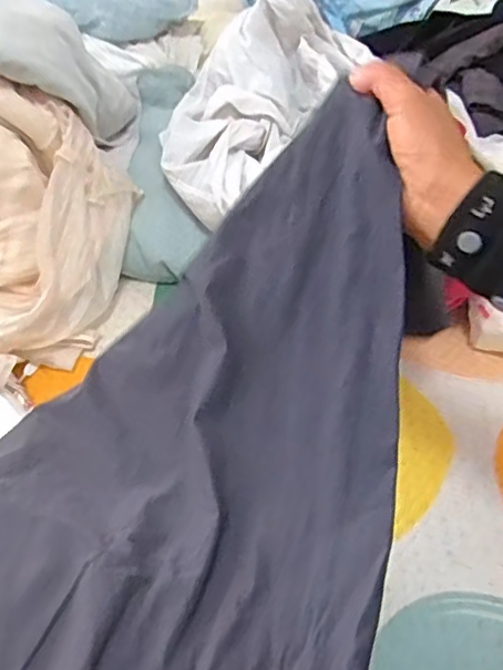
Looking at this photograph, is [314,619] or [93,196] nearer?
[314,619]

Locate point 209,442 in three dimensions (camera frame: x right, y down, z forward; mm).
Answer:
(-26, 66, 394)

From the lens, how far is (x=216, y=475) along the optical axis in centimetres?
38.4

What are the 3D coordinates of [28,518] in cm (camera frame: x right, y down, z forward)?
(-12.7, 10.5, 35.6)

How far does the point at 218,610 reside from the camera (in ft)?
1.119

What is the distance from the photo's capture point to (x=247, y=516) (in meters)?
0.372

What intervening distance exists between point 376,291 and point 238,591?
7.39 inches

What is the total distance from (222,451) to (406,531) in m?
0.194

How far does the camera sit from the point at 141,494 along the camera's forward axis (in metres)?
0.377

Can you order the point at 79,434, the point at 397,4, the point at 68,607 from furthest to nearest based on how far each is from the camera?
the point at 397,4 → the point at 79,434 → the point at 68,607

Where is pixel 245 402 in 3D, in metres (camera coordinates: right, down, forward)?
(-0.005, 0.042, 0.401)

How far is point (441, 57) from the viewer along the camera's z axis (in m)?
0.743

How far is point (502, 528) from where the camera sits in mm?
507

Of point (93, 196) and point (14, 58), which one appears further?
point (93, 196)

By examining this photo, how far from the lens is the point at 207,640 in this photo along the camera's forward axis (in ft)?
1.086

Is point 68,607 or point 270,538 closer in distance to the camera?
point 68,607

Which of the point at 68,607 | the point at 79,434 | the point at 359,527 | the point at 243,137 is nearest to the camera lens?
the point at 68,607

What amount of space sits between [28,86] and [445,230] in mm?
426

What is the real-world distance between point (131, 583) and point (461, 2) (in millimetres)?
936

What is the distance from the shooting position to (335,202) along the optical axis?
0.404m

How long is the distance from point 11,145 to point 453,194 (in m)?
0.409

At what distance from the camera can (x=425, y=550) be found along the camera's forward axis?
49.4cm

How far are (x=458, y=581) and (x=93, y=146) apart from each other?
513mm
